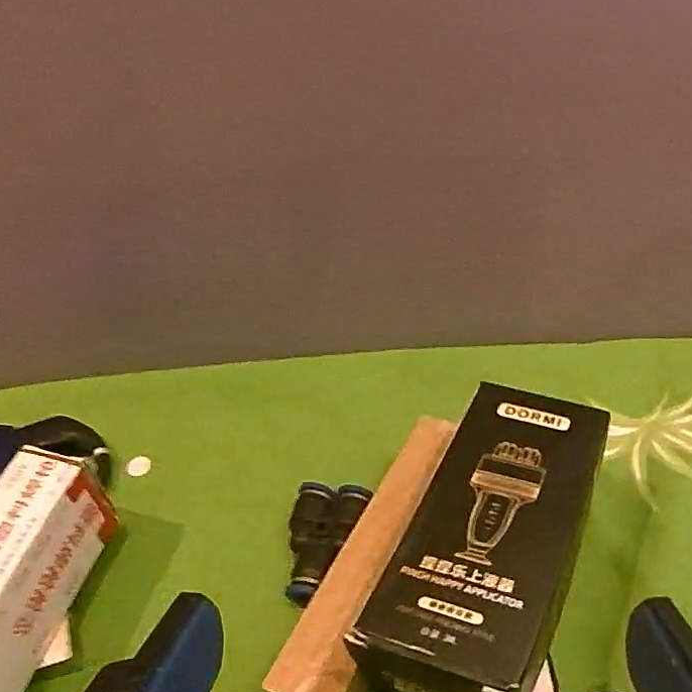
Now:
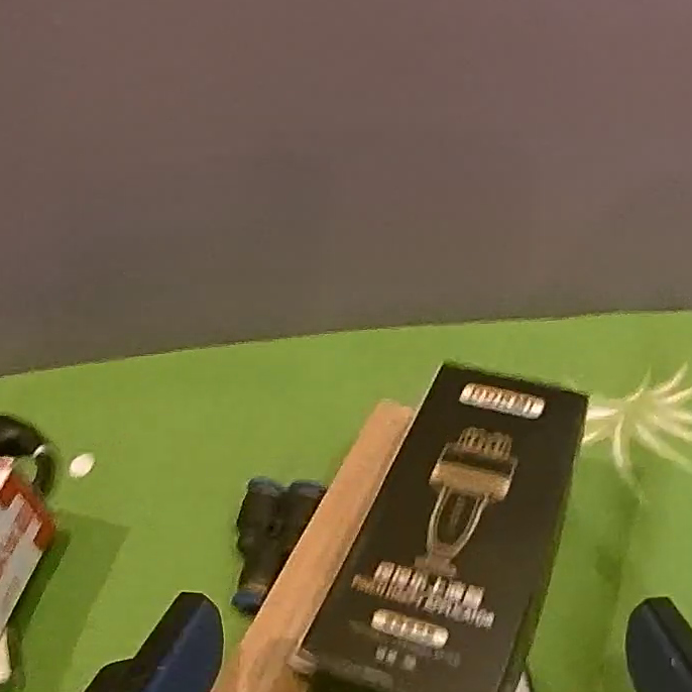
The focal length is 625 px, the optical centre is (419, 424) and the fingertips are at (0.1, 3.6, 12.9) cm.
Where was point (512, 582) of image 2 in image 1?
[539, 576]
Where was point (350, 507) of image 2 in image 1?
[398, 507]
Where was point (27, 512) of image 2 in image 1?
[93, 508]
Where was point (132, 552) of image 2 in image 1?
[188, 548]
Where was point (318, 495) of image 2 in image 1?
[366, 498]
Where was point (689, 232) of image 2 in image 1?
out of view
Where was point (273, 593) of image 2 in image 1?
[325, 583]
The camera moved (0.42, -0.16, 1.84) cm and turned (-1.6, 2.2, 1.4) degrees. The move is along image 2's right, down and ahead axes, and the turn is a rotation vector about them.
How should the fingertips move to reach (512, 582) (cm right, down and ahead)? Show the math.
Same point in image 1: (539, 576)
Lens distortion: small
With the camera's turn undone = (539, 576) rotated by (1.6, -2.2, -1.4) degrees = (517, 554)
Shift in y = 554 − 582 = -28 px
Pixels from centre = 554 − 424 = 130 px
Depth = (focal length × move down − pixels from centre × move ahead) ÷ shift = (625 × (-0.16) − 130 × 1.84) ÷ (-28) = (-100 − 239.2) ÷ (-28) = -339.2 ÷ (-28) = 12.1 cm
Right of the camera ≈ 1.9 cm
Down from the camera ≈ 3.2 cm
Offset = (right, down, depth) − fingertips = (1.9, 3.2, 12.1) − (0.1, 3.6, 12.9) = (1.8, -0.4, -0.8) cm
Would the fingertips close on that exact spot? yes
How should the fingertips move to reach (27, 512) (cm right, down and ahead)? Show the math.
Same point in image 1: (93, 508)
Lens distortion: too large to triangulate
Depth ≈ 14.7 cm
Right of the camera ≈ -10.8 cm
Down from the camera ≈ 2.4 cm
Offset = (right, down, depth) − fingertips = (-10.8, 2.4, 14.7) − (0.1, 3.6, 12.9) = (-10.9, -1.2, 1.8) cm
Would the fingertips close on that exact spot? no
